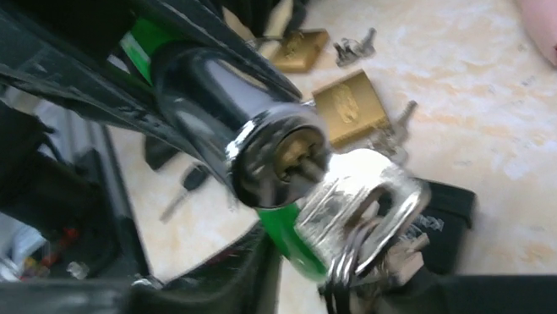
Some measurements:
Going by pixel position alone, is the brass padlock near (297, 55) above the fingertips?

Yes

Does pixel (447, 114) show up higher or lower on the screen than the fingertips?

Higher

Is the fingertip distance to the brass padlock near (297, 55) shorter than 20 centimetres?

No

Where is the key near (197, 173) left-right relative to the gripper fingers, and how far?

11.2 centimetres left

